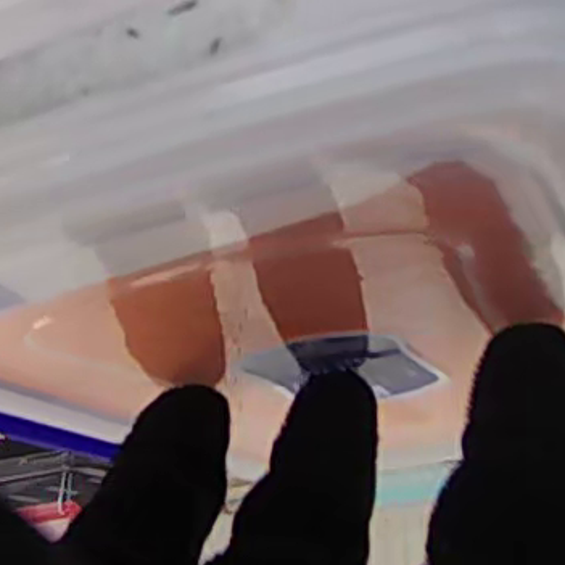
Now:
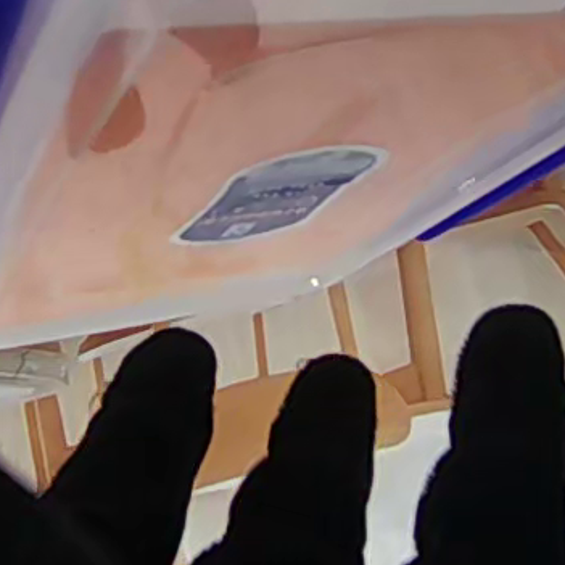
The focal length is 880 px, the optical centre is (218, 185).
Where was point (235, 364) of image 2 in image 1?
out of view
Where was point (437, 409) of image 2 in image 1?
out of view
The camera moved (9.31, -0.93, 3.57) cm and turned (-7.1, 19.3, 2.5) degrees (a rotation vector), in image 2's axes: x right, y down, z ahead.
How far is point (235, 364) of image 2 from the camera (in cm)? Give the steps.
In image 1: out of view, so can't triangulate
Depth by eye ≈ 59.1 cm
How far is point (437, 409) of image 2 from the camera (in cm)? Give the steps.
In image 1: out of view, so can't triangulate
Depth by eye ≈ 56.1 cm
